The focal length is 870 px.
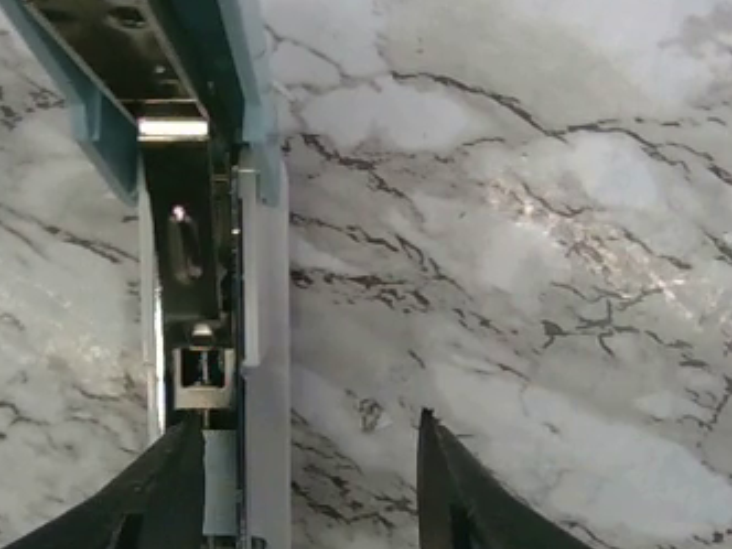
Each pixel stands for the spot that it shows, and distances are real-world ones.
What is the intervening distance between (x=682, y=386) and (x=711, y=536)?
36mm

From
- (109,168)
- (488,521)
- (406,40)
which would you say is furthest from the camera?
(406,40)

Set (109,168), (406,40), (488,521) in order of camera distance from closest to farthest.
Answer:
(488,521), (109,168), (406,40)

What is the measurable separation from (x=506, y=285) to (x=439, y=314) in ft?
0.050

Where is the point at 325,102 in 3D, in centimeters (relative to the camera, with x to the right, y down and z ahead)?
(-0.8, -3.5, 18.0)

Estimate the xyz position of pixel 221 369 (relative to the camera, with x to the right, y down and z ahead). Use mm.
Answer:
(-26, 17, 157)

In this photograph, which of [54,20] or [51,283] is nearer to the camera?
[54,20]

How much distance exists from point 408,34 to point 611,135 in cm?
4.6

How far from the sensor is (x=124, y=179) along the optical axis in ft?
0.484

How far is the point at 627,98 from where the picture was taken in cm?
18.0

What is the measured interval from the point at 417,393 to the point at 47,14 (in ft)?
0.378

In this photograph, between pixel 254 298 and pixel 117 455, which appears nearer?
pixel 254 298

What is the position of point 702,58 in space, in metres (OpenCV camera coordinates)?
(0.068, -0.043, 0.179)

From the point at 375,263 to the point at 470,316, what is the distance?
2.3 cm

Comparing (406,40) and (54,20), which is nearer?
(54,20)

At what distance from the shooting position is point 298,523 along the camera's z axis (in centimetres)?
19.1

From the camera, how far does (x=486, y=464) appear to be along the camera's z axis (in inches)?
7.45

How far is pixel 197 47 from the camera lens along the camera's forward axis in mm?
117

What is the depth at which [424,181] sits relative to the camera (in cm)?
18.2

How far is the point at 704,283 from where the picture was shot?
18.5 cm

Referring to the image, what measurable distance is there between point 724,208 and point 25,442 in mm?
159

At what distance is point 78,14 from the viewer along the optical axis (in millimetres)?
98

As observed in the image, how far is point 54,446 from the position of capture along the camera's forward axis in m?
0.188
